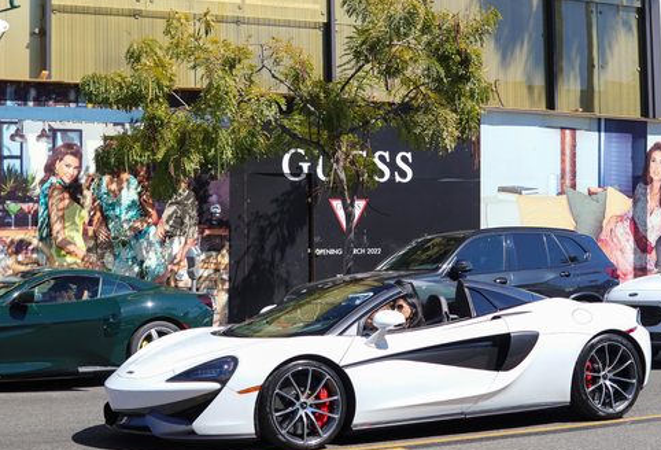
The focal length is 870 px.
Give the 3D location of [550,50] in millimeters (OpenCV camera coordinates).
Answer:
(5034, -4002, 19779)

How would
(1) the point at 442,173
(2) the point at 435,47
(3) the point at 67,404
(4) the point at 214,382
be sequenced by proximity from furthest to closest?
1. (1) the point at 442,173
2. (2) the point at 435,47
3. (3) the point at 67,404
4. (4) the point at 214,382

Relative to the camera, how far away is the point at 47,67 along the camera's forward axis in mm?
16103

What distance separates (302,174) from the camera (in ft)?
56.3

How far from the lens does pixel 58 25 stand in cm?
1629

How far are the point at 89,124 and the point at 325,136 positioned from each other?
4731 mm

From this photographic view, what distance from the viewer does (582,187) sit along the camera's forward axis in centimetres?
1985

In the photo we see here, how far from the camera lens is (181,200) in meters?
16.4

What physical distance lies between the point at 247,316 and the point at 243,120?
194 inches

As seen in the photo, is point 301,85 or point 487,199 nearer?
point 301,85

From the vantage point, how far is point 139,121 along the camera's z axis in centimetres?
1402

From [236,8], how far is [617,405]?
12.3m

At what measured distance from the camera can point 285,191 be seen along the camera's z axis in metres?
17.0

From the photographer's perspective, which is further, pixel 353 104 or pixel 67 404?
pixel 353 104

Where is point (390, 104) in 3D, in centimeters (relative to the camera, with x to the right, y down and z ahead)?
(96, -193, 1399)

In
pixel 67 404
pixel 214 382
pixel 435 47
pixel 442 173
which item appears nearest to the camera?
pixel 214 382

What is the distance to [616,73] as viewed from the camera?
2065 cm

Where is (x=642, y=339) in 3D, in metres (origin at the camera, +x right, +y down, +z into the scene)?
(2.72, 1.00, 7.49)

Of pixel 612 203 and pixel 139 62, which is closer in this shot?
pixel 139 62

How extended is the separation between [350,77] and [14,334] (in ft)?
20.9

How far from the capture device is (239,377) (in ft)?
19.8

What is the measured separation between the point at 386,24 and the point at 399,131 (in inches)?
78.3

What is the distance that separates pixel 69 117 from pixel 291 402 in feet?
36.3
